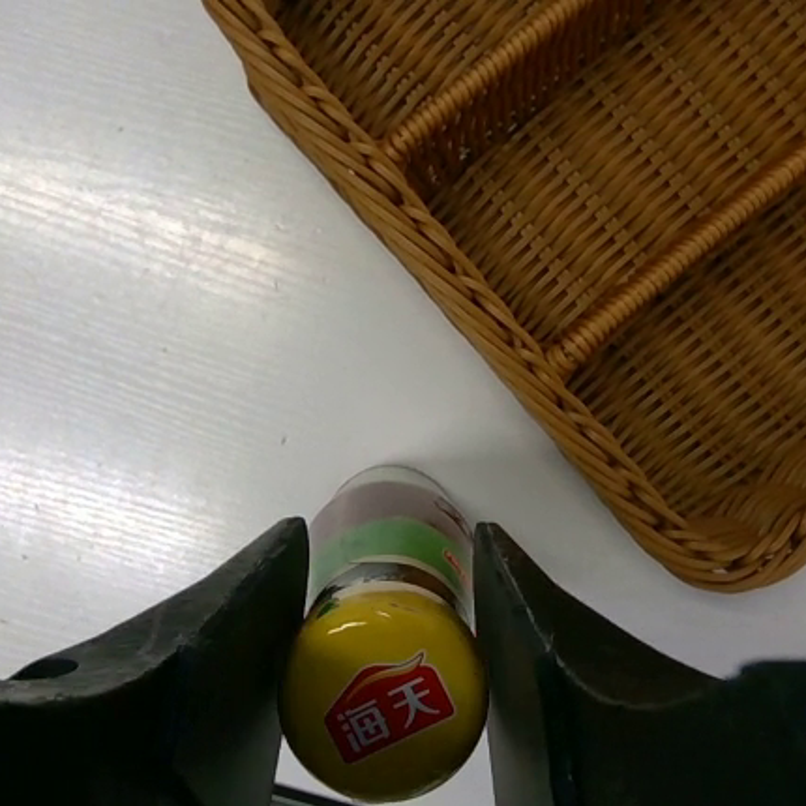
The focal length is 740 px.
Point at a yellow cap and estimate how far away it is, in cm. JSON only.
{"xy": [385, 683], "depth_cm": 11.0}
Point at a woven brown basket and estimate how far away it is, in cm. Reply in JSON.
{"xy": [705, 220], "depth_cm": 24.6}
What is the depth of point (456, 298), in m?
0.233
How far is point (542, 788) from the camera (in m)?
0.061
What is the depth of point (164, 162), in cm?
29.1
